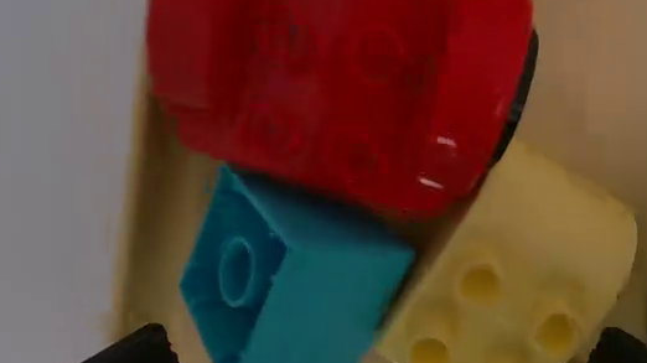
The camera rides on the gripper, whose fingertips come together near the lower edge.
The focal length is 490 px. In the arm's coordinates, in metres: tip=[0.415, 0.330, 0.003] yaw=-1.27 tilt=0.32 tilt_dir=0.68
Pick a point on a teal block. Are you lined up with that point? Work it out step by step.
Teal block: pixel (300, 286)
Spot straight below the gripper: (382, 348)
Gap right in the image ≈ -0.013 m
Gap up in the image ≈ 0.016 m
Image right, in the arm's axes = (cos(yaw), sin(yaw)) = (cos(-1.27), sin(-1.27)) = (0.296, -0.955)
Image up, in the arm's axes = (-sin(yaw), cos(yaw)) = (0.955, 0.296)
Move = gap right × image right + gap up × image up = -0.013 × (0.296, -0.955) + 0.016 × (0.955, 0.296) = (0.011, 0.017) m
New position = tip + move = (0.415, 0.330) + (0.011, 0.017) = (0.426, 0.347) m
Distance to move = √(0.011² + 0.017²) = 0.02025 m
Lined up (within 0.02 m)? 0.02025 ≥ 0.02, so no
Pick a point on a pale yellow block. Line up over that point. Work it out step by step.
Pale yellow block: pixel (518, 286)
Spot straight below the gripper: (382, 348)
Gap right in the image ≈ 0.025 m
Gap up in the image ≈ 0.014 m
Image right, in the arm's axes = (cos(yaw), sin(yaw)) = (cos(-1.27), sin(-1.27)) = (0.296, -0.955)
Image up, in the arm's axes = (-sin(yaw), cos(yaw)) = (0.955, 0.296)
Move = gap right × image right + gap up × image up = 0.025 × (0.296, -0.955) + 0.014 × (0.955, 0.296) = (0.021, -0.020) m
New position = tip + move = (0.415, 0.330) + (0.021, -0.020) = (0.436, 0.310) m
Distance to move = √(0.021² + (-0.020)²) = 0.029 m
Lined up before the move (within 0.02 m)? 0.029 ≥ 0.02, so no
